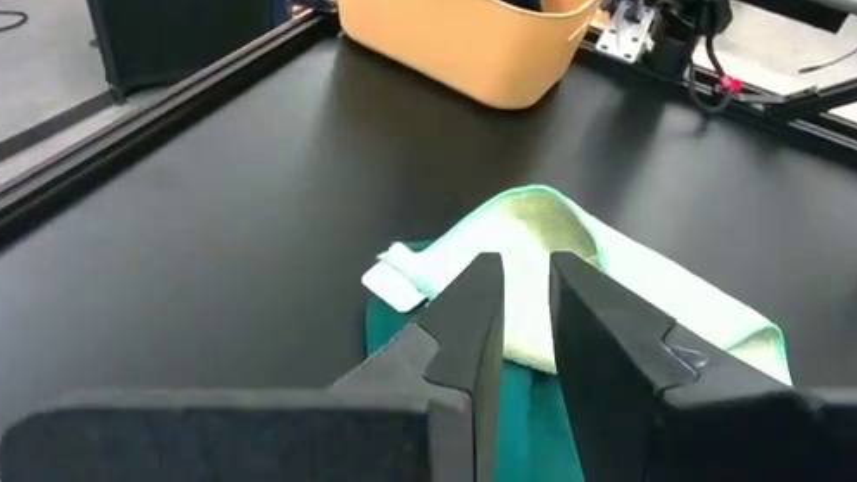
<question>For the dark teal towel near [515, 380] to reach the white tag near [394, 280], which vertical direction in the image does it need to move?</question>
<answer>Up.</answer>
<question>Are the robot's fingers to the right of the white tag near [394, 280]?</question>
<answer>Yes.</answer>
